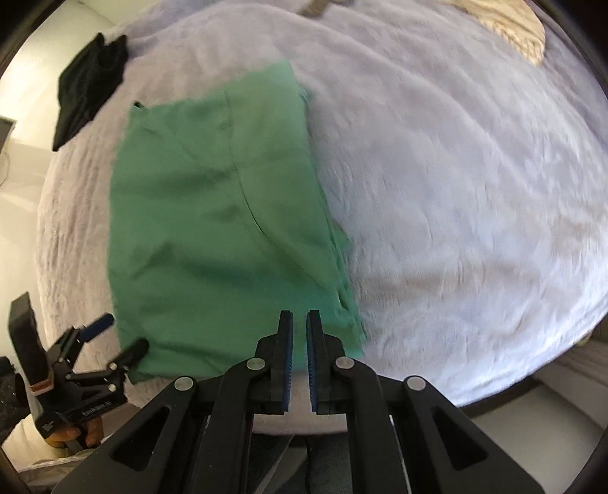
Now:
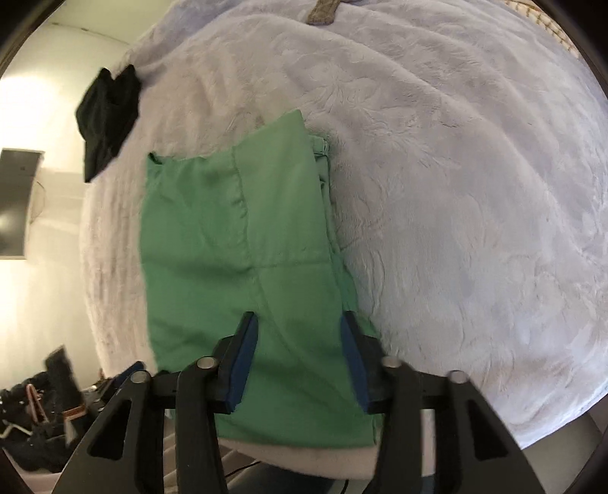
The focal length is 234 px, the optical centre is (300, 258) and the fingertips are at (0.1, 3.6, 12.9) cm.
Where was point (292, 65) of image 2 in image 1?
[281, 41]
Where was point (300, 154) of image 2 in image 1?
[287, 87]
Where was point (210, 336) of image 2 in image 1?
[178, 248]
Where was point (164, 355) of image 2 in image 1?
[124, 290]
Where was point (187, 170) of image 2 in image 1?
[174, 110]
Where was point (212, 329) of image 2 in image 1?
[182, 238]
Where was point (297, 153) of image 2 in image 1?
[285, 87]
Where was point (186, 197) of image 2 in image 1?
[171, 128]
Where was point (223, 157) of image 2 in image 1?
[215, 93]
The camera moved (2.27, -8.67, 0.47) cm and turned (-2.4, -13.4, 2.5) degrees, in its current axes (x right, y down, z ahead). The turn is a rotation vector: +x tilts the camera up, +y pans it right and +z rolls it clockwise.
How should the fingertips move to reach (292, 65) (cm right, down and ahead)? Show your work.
Match in image 1: (281, 41)
Lens distortion: too large to triangulate
Depth by eye ≈ 19.6 cm
Right of the camera ≈ -0.9 cm
Down from the camera ≈ -21.7 cm
From the fingertips = (right, down, depth) − fingertips = (-0.9, -21.7, 19.6) − (0.1, 3.6, 12.9) = (-1.0, -25.3, 6.7) cm
Between the fingers? no
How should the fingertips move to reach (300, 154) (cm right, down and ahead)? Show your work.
Match in image 1: (287, 87)
Lens distortion: too large to triangulate
Depth by eye ≈ 16.9 cm
Right of the camera ≈ 0.0 cm
Down from the camera ≈ -8.1 cm
From the fingertips = (right, down, depth) − fingertips = (0.0, -8.1, 16.9) − (0.1, 3.6, 12.9) = (-0.1, -11.7, 4.0) cm
Between the fingers? no
